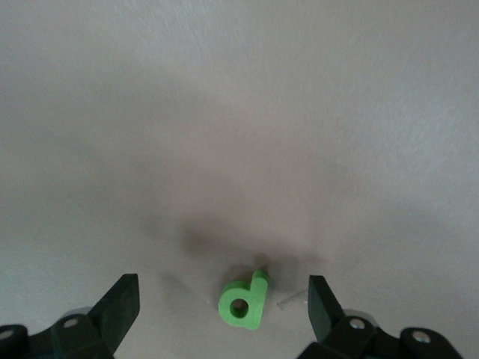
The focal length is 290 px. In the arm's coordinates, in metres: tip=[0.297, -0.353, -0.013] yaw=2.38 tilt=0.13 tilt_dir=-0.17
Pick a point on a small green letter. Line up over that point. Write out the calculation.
Small green letter: at (246, 301)
Spot straight below the gripper: (223, 292)
Offset right in the picture ≈ 0.014 m
Offset up in the picture ≈ 0.000 m
Picture right, in the arm's axes = (cos(yaw), sin(yaw)) = (cos(2.38), sin(2.38)) = (-0.724, 0.690)
Picture up, in the arm's axes = (-sin(yaw), cos(yaw)) = (-0.690, -0.724)
Move = offset right × picture right + offset up × picture up = 0.014 × (-0.724, 0.690) + 0.000 × (-0.690, -0.724) = (-0.010, 0.010) m
New position = tip + move = (0.297, -0.353) + (-0.010, 0.010) = (0.287, -0.343) m
Distance to move = √((-0.010)² + 0.010²) = 0.014 m
Lined up to begin with (within 0.02 m)? 0.014 < 0.02, so yes
